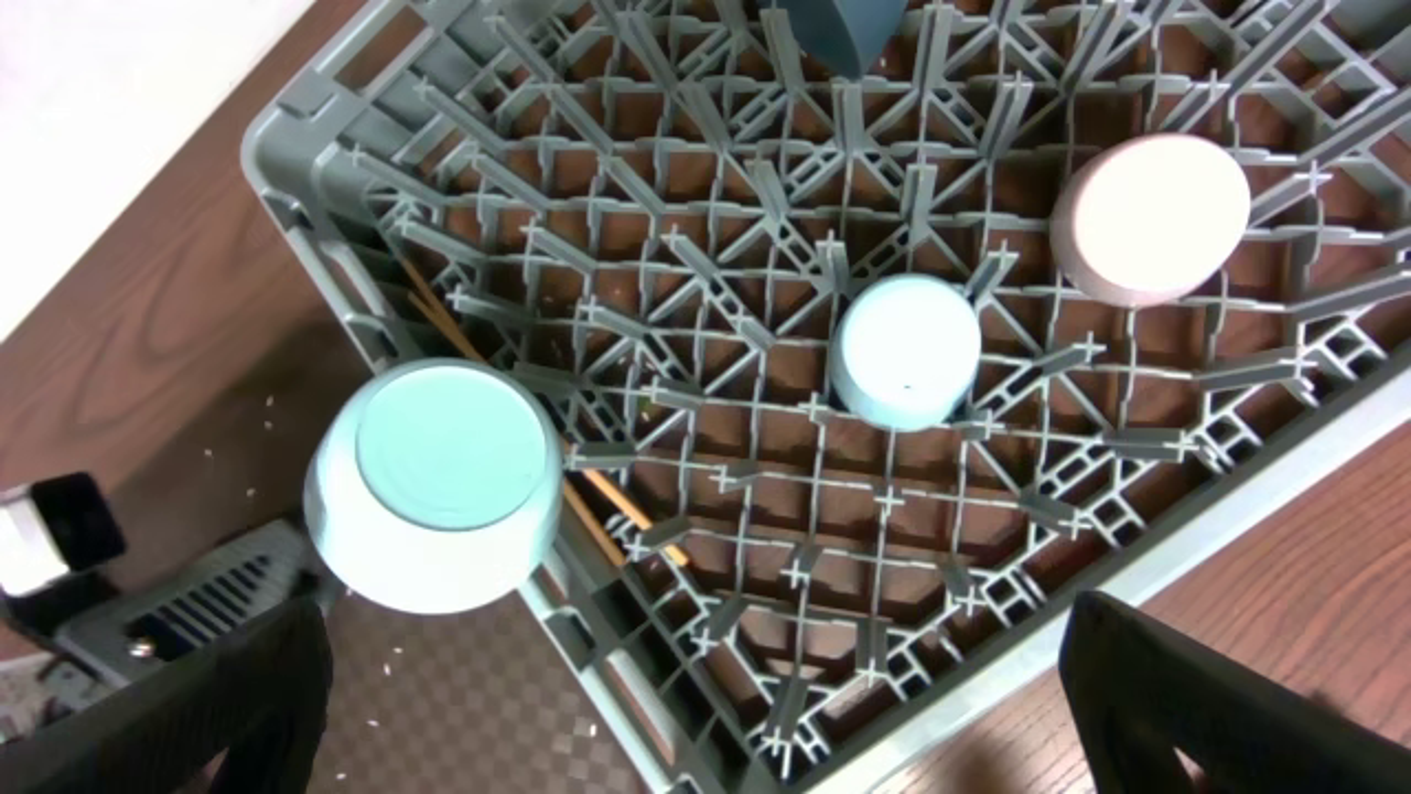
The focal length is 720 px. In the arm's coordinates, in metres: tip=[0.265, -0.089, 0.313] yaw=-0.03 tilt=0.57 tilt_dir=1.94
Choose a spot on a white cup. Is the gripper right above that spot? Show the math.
White cup: pixel (433, 484)
Spot straight below the gripper: (837, 508)
Error right in the picture: about -0.159 m
Error up in the picture: about 0.015 m
Picture right, in the arm's axes = (cos(yaw), sin(yaw)) = (cos(-0.03), sin(-0.03)) = (1.000, -0.030)
Picture up, in the arm's axes = (-sin(yaw), cos(yaw)) = (0.030, 1.000)
Move = error right * picture right + error up * picture up = -0.159 * (1.000, -0.030) + 0.015 * (0.030, 1.000) = (-0.159, 0.020) m
New position = tip + move = (0.265, -0.089) + (-0.159, 0.020) = (0.106, -0.069) m
Distance to move = sqrt((-0.159)^2 + 0.020^2) = 0.160 m
Lined up (within 0.02 m)? 0.160 >= 0.02, so no
